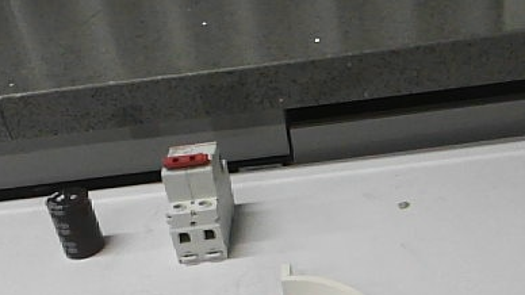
<question>Suppose a robot labels objects in order along a horizontal pass, and the red switch gets an earlier label than the black cylinder at (71, 207). Did it start at the left or right?</question>
<answer>right</answer>
<question>If the robot must leave behind whichever item appears nearer the bottom of the photo, which of the red switch or the black cylinder at (71, 207) does it take?</question>
<answer>the red switch</answer>
